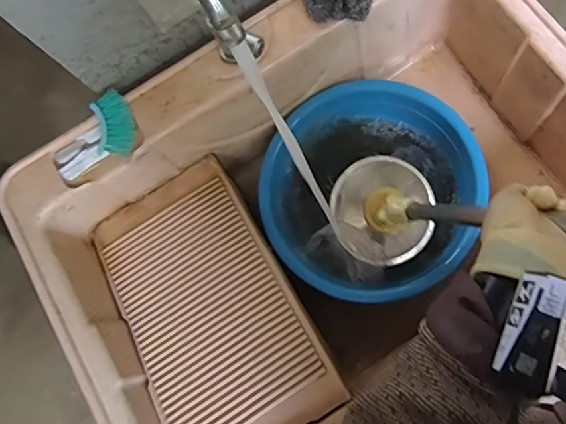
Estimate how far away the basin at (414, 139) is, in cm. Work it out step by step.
Opposite edges: (256, 196), (489, 196)
True span ≈ 37.5 cm
Span in the image = 489 - 256 = 233 px
Focal length ≈ 500 px
Depth = focal length × true span / span in the image = 500 × 37.5 / 233 = 80.5 cm
